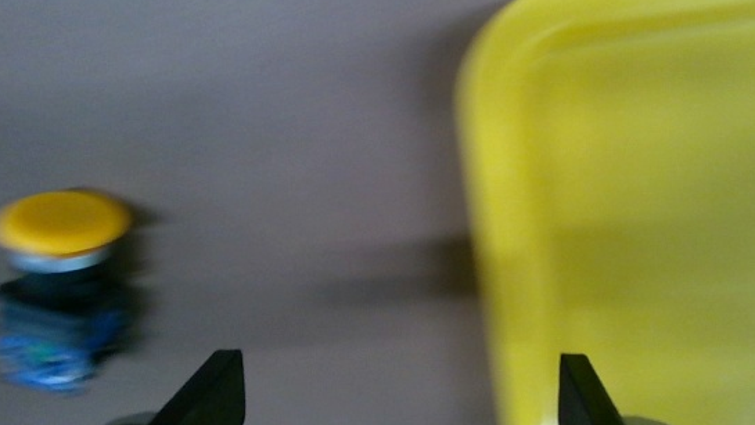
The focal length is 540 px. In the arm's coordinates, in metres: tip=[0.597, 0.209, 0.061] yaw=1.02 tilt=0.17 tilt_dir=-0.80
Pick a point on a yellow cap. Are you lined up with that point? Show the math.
Yellow cap: at (58, 224)
Spot straight below the gripper: (421, 270)
Error right in the picture ≈ -0.132 m
Error up in the picture ≈ 0.031 m
Picture right, in the arm's axes = (cos(yaw), sin(yaw)) = (cos(1.02), sin(1.02)) = (0.523, 0.852)
Picture up, in the arm's axes = (-sin(yaw), cos(yaw)) = (-0.852, 0.523)
Move = error right × picture right + error up × picture up = -0.132 × (0.523, 0.852) + 0.031 × (-0.852, 0.523) = (-0.095, -0.096) m
New position = tip + move = (0.597, 0.209) + (-0.095, -0.096) = (0.502, 0.113) m
Length of the move = √((-0.095)² + (-0.096)²) = 0.135 m
Lined up (within 0.02 m)? 0.135 ≥ 0.02, so no
